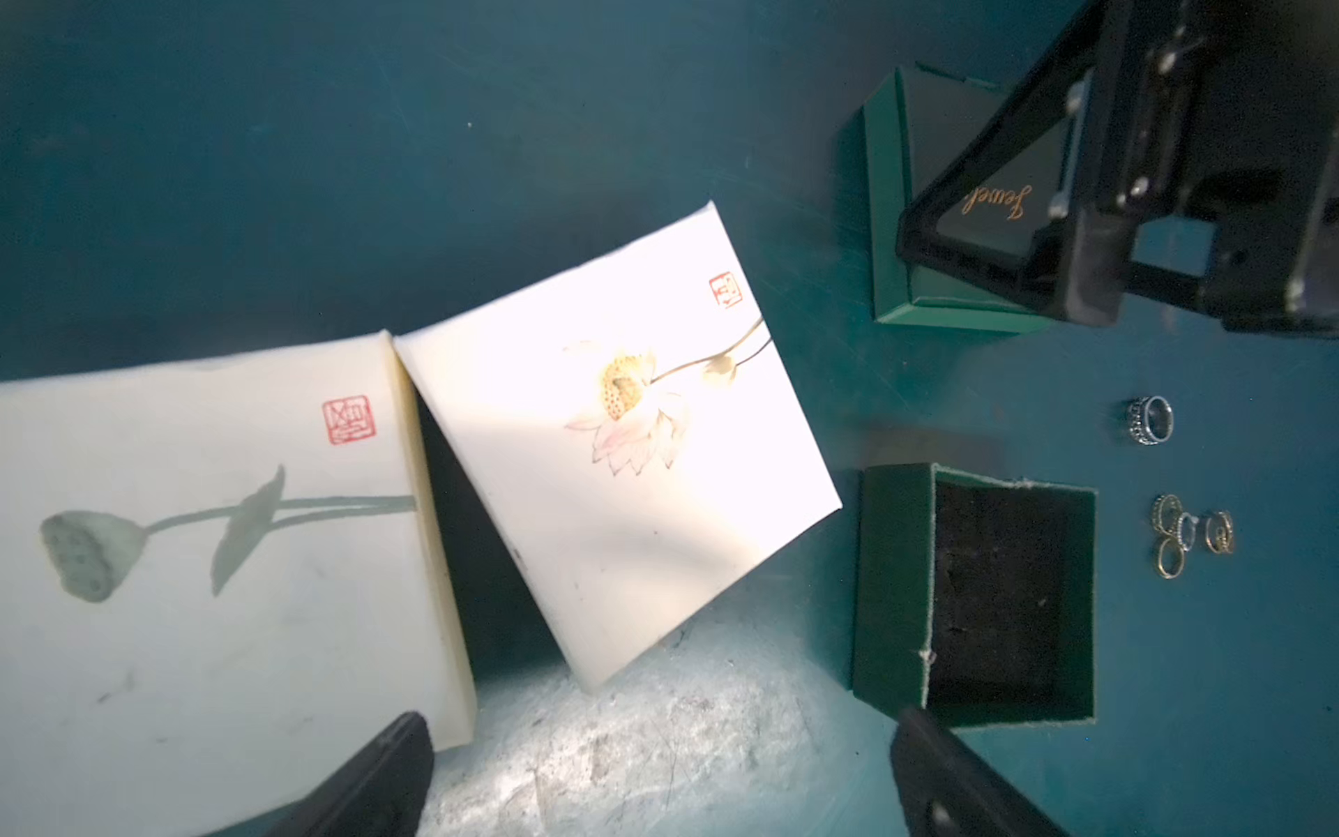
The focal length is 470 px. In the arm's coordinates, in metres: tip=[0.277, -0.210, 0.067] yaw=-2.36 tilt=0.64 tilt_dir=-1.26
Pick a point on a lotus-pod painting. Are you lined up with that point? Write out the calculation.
Lotus-pod painting: pixel (217, 543)
Spot straight below the gripper: (636, 672)
Error right in the picture ~ -0.086 m
Error up in the picture ~ 0.033 m
Picture right, in the arm's axes = (cos(yaw), sin(yaw)) = (cos(-2.36), sin(-2.36)) = (-0.710, -0.704)
Picture up, in the arm's axes = (-sin(yaw), cos(yaw)) = (0.704, -0.710)
Move = error right * picture right + error up * picture up = -0.086 * (-0.710, -0.704) + 0.033 * (0.704, -0.710) = (0.084, 0.037) m
New position = tip + move = (0.277, -0.210) + (0.084, 0.037) = (0.361, -0.173) m
Distance to move = sqrt(0.084**2 + 0.037**2) = 0.092 m
Lined up (within 0.02 m)? 0.092 >= 0.02, so no
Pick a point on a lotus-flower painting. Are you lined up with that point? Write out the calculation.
Lotus-flower painting: pixel (616, 448)
Spot straight below the gripper: (636, 672)
Error right in the picture ~ -0.005 m
Error up in the picture ~ 0.052 m
Picture right, in the arm's axes = (cos(yaw), sin(yaw)) = (cos(-2.36), sin(-2.36)) = (-0.710, -0.704)
Picture up, in the arm's axes = (-sin(yaw), cos(yaw)) = (0.704, -0.710)
Move = error right * picture right + error up * picture up = -0.005 * (-0.710, -0.704) + 0.052 * (0.704, -0.710) = (0.040, -0.033) m
New position = tip + move = (0.277, -0.210) + (0.040, -0.033) = (0.317, -0.243) m
Distance to move = sqrt(0.040**2 + (-0.033)**2) = 0.052 m
Lined up (within 0.02 m)? 0.052 >= 0.02, so no
